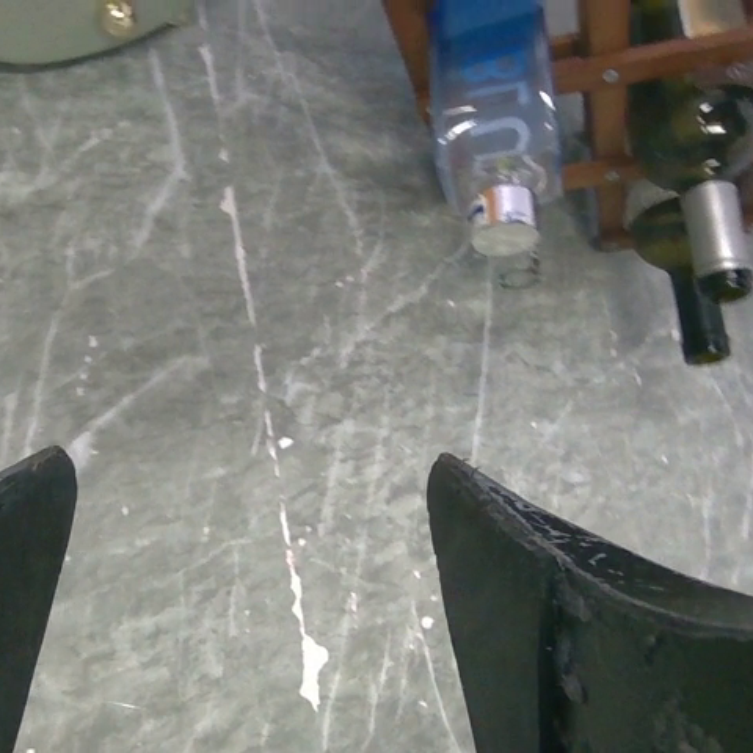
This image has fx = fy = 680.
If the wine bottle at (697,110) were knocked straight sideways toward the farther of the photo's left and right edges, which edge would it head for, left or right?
left
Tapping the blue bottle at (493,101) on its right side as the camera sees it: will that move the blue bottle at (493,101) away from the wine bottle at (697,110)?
yes
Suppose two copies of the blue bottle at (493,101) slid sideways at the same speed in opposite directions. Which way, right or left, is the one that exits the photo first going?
right
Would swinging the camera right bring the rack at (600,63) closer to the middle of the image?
yes
